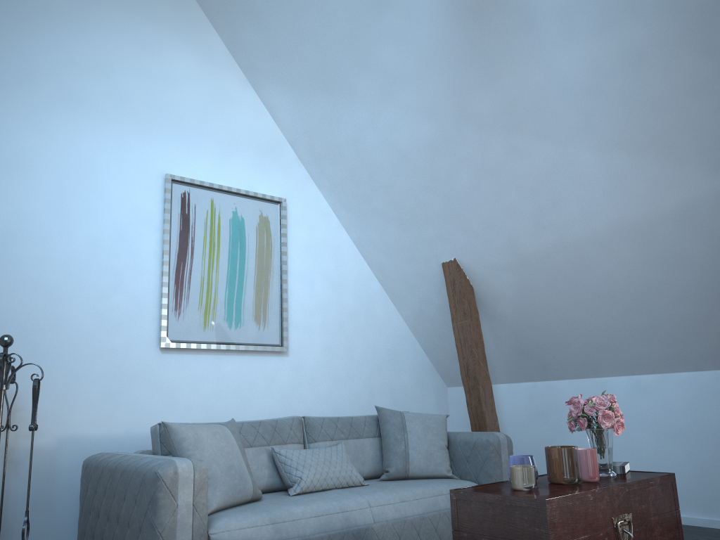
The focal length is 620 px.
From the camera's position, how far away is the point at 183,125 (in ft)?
14.6

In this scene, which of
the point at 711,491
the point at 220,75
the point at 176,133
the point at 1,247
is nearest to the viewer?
the point at 1,247

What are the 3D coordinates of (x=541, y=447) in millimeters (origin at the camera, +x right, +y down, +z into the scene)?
(1410, 1377, 4837)

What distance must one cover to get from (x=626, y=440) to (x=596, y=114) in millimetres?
2288

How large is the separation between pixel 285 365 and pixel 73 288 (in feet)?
5.13

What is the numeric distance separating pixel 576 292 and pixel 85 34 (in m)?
3.69

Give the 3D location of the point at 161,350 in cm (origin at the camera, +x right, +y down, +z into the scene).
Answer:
(-129, 52, 404)

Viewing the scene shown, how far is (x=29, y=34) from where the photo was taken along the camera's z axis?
3.89 meters

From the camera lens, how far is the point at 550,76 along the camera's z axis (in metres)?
3.47

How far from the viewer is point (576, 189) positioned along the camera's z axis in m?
3.78

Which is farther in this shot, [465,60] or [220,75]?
[220,75]

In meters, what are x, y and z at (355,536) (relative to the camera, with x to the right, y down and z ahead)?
(-0.02, 1.36, 3.18)

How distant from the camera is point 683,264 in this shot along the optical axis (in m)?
3.65

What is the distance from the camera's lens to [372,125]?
14.5 feet

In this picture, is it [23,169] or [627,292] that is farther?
[627,292]

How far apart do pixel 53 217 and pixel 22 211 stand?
0.17 meters

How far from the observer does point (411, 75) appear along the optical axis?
13.1 feet

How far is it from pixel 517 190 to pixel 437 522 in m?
2.09

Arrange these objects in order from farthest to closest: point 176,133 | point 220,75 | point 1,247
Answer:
point 220,75 → point 176,133 → point 1,247

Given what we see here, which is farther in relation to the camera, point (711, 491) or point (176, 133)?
point (176, 133)

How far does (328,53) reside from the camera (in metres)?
4.28

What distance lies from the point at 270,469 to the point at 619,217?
8.31 feet

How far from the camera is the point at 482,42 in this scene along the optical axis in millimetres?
3591
